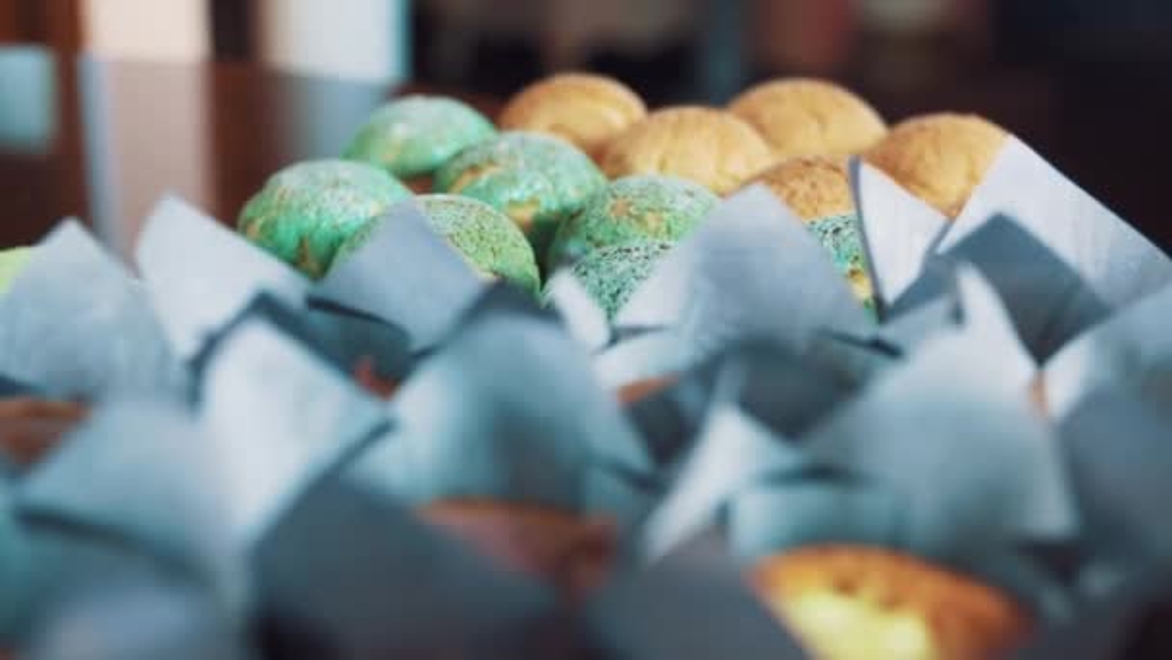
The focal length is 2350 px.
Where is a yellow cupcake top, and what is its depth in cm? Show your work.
Pixel: (691, 147)
Opposite edges: (610, 147), (770, 153)
Size in pixels = sqrt((770 - 610)**2 + (153 - 147)**2) = 160 px
Real size ~ 6.7 cm
Distance from the camera = focal length * real size / size in pixels = 2350 * 6.7 / 160 = 98.4 cm
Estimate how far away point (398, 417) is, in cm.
55.1
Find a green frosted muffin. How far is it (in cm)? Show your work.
Pixel: (473, 238)
Opposite edges: (369, 224), (536, 261)
Size in pixels = sqrt((536 - 369)**2 + (261 - 224)**2) = 171 px
Real size ~ 5.9 cm
Distance from the camera = focal length * real size / size in pixels = 2350 * 5.9 / 171 = 81.1 cm
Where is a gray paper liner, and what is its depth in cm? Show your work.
Pixel: (507, 421)
Opposite edges: (361, 456), (627, 421)
Size in pixels = sqrt((627 - 361)**2 + (456 - 421)**2) = 268 px
Real size ~ 6.3 cm
Distance from the camera = focal length * real size / size in pixels = 2350 * 6.3 / 268 = 55.2 cm
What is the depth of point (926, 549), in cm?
53.7
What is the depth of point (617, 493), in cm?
54.4
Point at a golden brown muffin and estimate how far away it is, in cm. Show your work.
Pixel: (532, 539)
Opposite edges: (423, 508), (610, 562)
Size in pixels = sqrt((610 - 423)**2 + (562 - 508)**2) = 195 px
Real size ~ 4.4 cm
Distance from the camera = focal length * real size / size in pixels = 2350 * 4.4 / 195 = 53.0 cm
